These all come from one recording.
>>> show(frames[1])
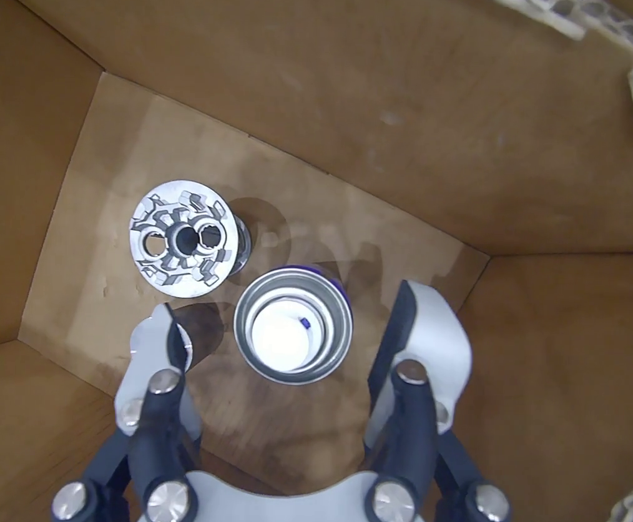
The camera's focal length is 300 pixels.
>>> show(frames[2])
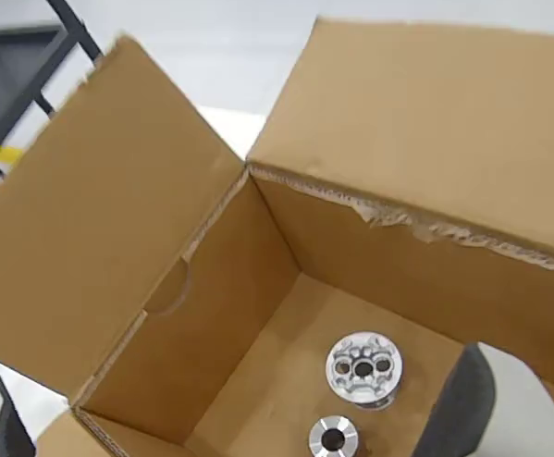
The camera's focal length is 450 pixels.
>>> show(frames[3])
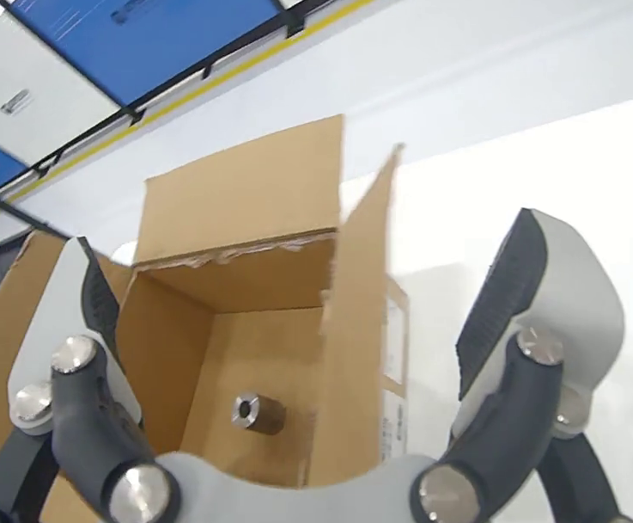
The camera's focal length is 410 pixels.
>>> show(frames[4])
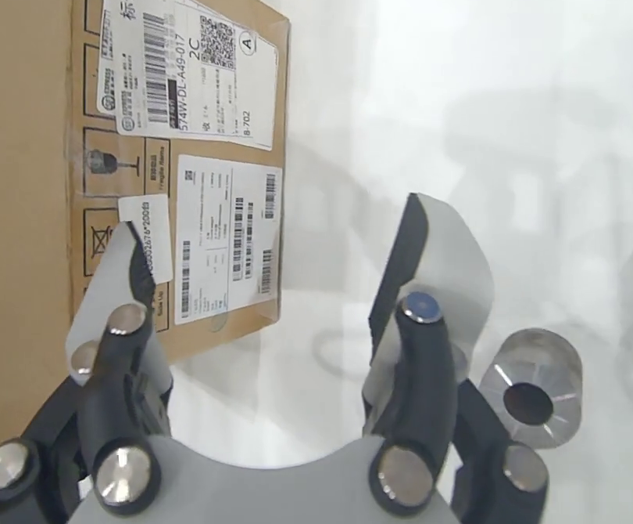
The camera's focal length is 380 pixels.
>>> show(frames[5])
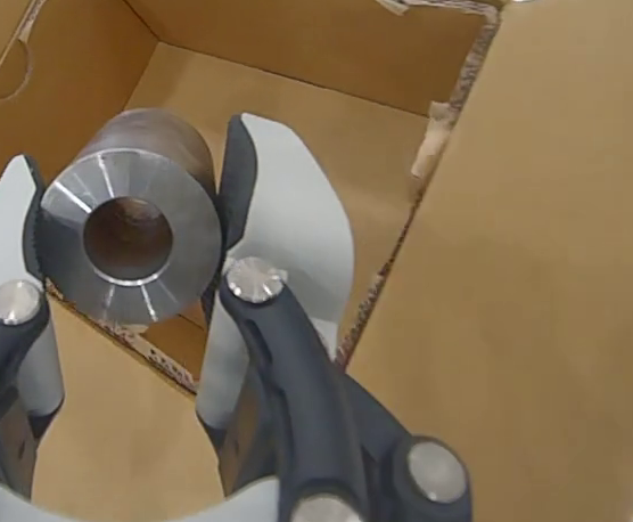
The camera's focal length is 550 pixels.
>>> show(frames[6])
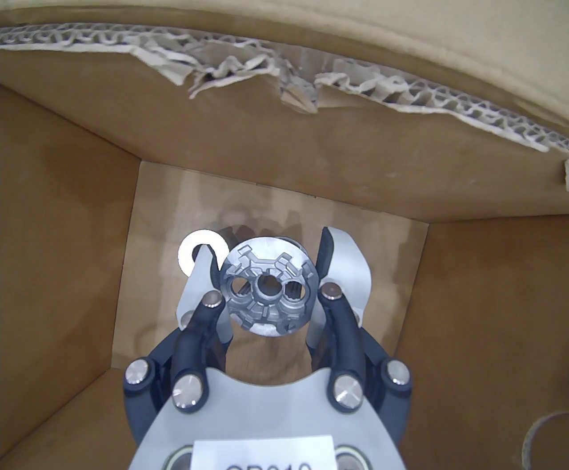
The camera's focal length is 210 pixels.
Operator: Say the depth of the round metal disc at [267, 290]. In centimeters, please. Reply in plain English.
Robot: The scene depth at the round metal disc at [267, 290] is 10.8 cm.
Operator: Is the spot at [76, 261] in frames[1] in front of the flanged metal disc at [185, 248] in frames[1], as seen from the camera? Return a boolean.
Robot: false
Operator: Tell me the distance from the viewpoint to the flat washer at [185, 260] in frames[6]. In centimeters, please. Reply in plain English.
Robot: Relative to the camera, the flat washer at [185, 260] in frames[6] sits at a depth of 16.1 cm.
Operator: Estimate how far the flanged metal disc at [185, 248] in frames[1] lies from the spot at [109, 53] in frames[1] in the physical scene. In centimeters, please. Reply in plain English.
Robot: The flanged metal disc at [185, 248] in frames[1] lies at a distance from the spot at [109, 53] in frames[1] of about 12.7 cm.
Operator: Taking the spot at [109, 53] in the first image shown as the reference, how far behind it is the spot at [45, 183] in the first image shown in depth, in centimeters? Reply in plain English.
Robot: The depth gap between the spot at [109, 53] in the first image shown and the farther spot at [45, 183] in the first image shown is 2.8 cm.
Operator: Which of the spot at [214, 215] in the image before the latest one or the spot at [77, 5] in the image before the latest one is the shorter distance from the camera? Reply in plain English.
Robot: Of the spot at [214, 215] in the image before the latest one and the spot at [77, 5] in the image before the latest one, the one in front from the camera's view is the spot at [214, 215] in the image before the latest one.
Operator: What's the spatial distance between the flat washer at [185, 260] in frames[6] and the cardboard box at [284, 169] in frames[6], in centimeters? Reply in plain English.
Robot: From the flat washer at [185, 260] in frames[6] to the cardboard box at [284, 169] in frames[6] it is 9.8 cm.
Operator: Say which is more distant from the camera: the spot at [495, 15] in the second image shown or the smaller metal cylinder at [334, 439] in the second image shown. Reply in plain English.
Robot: Given the spot at [495, 15] in the second image shown and the smaller metal cylinder at [334, 439] in the second image shown, the farther one from the lens is the spot at [495, 15] in the second image shown.
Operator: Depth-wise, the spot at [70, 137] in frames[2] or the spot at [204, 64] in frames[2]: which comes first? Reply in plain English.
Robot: Of the spot at [70, 137] in frames[2] and the spot at [204, 64] in frames[2], nearest the camera position is the spot at [70, 137] in frames[2].
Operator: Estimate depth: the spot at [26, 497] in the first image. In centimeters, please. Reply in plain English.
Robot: Measured from the camera, the spot at [26, 497] in the first image is 12.7 cm away.
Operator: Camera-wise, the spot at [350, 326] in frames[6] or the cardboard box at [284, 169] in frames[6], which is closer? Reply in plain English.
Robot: The spot at [350, 326] in frames[6] and the cardboard box at [284, 169] in frames[6] differ in depth, and the closer of them is the spot at [350, 326] in frames[6].
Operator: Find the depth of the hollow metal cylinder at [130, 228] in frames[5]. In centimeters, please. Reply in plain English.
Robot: In camera coordinates, the hollow metal cylinder at [130, 228] in frames[5] has a depth of 11.2 cm.
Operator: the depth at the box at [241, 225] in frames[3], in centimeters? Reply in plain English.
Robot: By my estimate, the box at [241, 225] in frames[3] is 42.9 cm from the camera.
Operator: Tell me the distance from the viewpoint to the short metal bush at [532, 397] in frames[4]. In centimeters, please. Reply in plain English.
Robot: By my estimate, the short metal bush at [532, 397] in frames[4] is 17.1 cm from the camera.
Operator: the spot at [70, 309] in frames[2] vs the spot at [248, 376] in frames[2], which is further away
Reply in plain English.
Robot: Between the spot at [248, 376] in frames[2] and the spot at [70, 309] in frames[2], the one that lies farther from the camera is the spot at [248, 376] in frames[2].
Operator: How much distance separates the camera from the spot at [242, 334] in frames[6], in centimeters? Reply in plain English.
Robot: The spot at [242, 334] in frames[6] appears at a camera distance of 21.7 cm.
